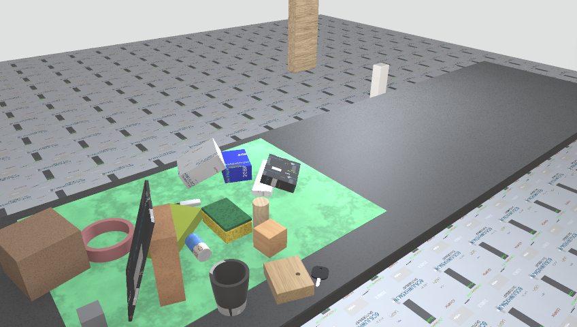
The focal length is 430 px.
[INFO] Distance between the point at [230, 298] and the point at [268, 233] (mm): 151
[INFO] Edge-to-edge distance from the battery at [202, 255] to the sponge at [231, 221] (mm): 35
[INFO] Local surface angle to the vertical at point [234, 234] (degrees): 1
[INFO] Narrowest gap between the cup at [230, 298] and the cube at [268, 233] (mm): 88
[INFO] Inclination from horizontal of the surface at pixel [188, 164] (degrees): 24
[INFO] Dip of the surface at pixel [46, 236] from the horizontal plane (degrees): 0
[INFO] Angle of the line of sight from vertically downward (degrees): 61
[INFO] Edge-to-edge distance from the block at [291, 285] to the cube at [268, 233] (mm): 29
